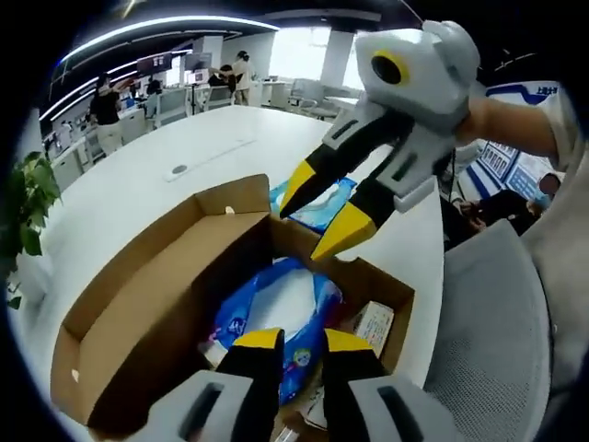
[request] Is the gap between the camera and the soft blue-and-white plastic pack seen at 276,318 smaller than 30 centimeters? True or false?
[reply] True
[request] Tell me how much more distant point 181,206 is than point 428,112. Report lengths in centimeters. Tell me briefly.
[reply] 15.6 centimeters, approximately.
[request] depth of point 166,176
Report lengths in centimeters. Answer in a sentence.
[reply] The camera is 35.4 centimeters from point 166,176.
[request] Estimate the distance between the camera and the shoe box seen at 184,304. Report lengths in centimeters. Tell me briefly.
[reply] 12.0 centimeters from the camera.
[request] From where this photo was taken, how far away is point 409,172? Report lengths in centimeters. Answer in a sentence.
[reply] It's roughly 10.4 centimeters from the lens.
